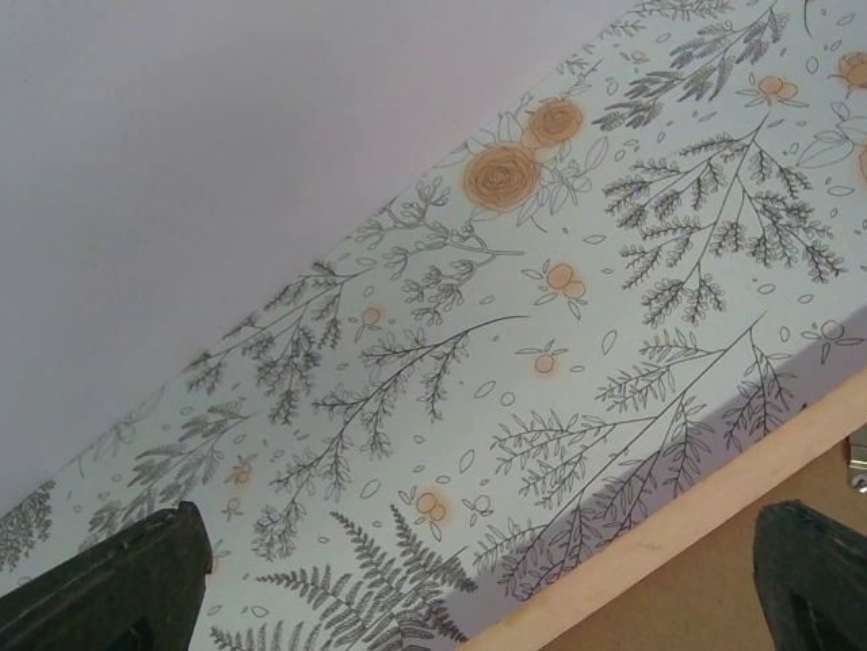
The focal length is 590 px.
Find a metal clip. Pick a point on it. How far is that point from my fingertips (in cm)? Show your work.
Where the fingertips would meet: pixel (477, 536), depth ≈ 9.5 cm
Metal clip: pixel (863, 453), depth ≈ 20.8 cm
Ahead = object depth − fingertip depth = 20.8 − 9.5 = 11.3 cm
Right of the fingertips ≈ 14.1 cm
Down from the fingertips ≈ 1.2 cm
Straight-line distance = √(ahead² + right² + down²) = √(11.3² + 14.1² + 1.2²) = 18.1 cm
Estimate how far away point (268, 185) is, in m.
0.257
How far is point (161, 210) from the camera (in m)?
0.232
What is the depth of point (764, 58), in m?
0.285
